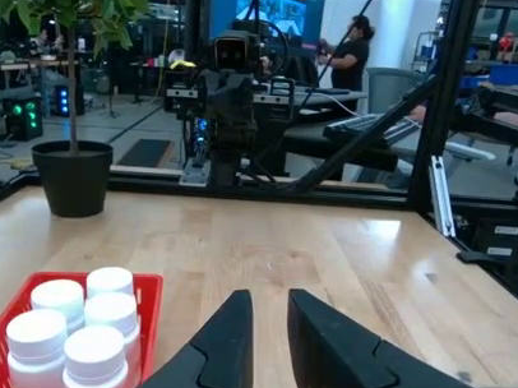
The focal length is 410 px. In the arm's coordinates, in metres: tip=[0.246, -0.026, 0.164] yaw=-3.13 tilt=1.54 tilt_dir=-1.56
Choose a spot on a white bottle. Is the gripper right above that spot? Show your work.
White bottle: pixel (36, 328)
Where the gripper would land: below the picture
Error right in the picture ≈ -0.125 m
Error up in the picture ≈ 0.125 m
Picture right, in the arm's axes = (cos(yaw), sin(yaw)) = (cos(-3.13), sin(-3.13)) = (-1.000, -0.012)
Picture up, in the arm's axes = (-sin(yaw), cos(yaw)) = (0.012, -1.000)
Move = error right × picture right + error up × picture up = -0.125 × (-1.000, -0.012) + 0.125 × (0.012, -1.000) = (0.127, -0.123) m
New position = tip + move = (0.246, -0.026) + (0.127, -0.123) = (0.373, -0.149) m
Length of the move = √(0.127² + (-0.123)²) = 0.177 m
Lined up (within 0.02 m)? 0.177 ≥ 0.02, so no
